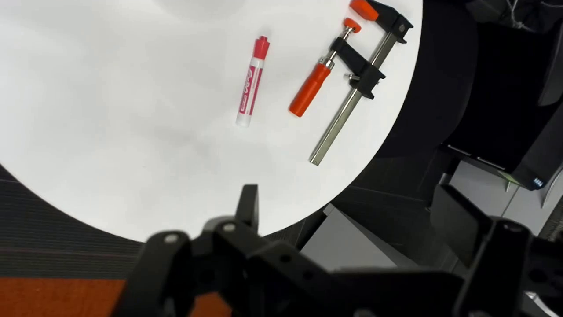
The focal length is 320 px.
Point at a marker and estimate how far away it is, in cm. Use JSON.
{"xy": [262, 44], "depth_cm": 42.1}
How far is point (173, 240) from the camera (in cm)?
10.6
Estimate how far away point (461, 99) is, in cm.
96.3
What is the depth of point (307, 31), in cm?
44.6
